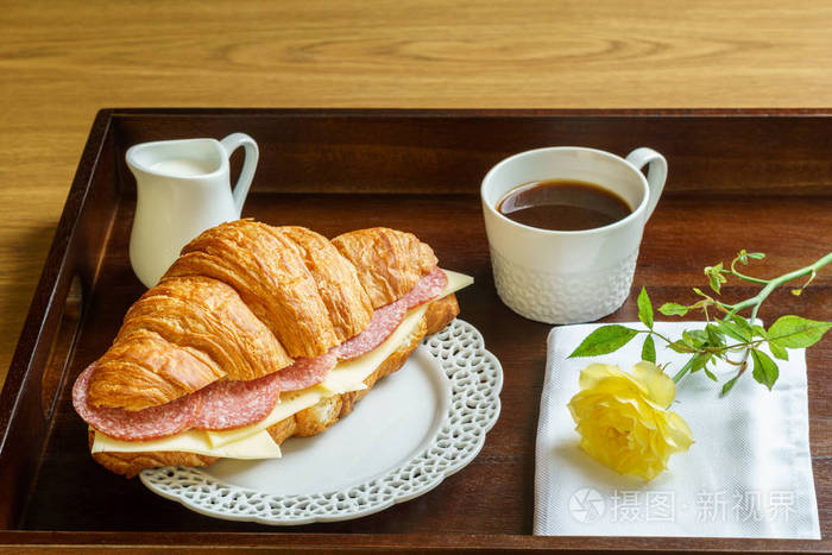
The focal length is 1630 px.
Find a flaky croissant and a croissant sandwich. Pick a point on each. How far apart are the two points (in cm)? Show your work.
Flaky croissant: at (252, 309), depth: about 70.6 cm
Croissant sandwich: at (258, 341), depth: about 69.0 cm
Offset in the image plane: about 1.4 cm
Depth offset = 70.6 - 69.0 = 1.6 cm
Straight-line distance = sqrt(offset in the image plane^2 + depth offset^2) = sqrt(1.4^2 + 1.6^2) = 2.1 cm
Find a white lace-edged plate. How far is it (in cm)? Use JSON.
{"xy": [361, 445], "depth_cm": 69.7}
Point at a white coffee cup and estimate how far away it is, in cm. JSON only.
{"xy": [571, 253], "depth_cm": 73.2}
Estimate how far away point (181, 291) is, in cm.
69.8
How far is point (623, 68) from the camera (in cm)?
99.6
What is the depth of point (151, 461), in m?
0.665
